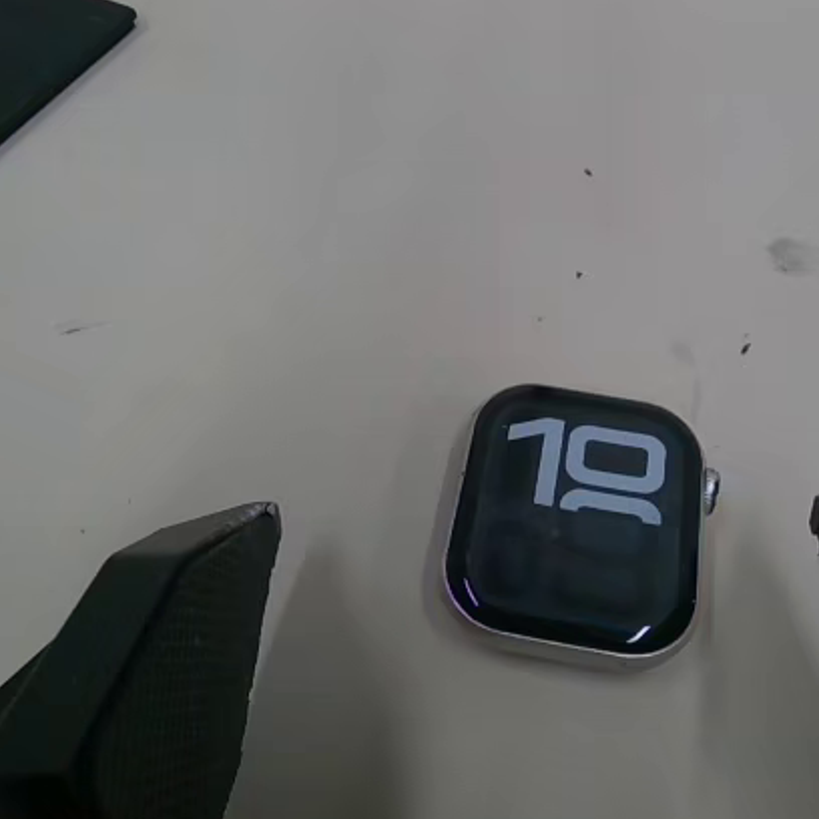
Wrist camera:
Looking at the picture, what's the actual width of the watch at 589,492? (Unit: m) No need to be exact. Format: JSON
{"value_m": 0.03}
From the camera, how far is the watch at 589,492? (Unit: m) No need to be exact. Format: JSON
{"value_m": 0.11}
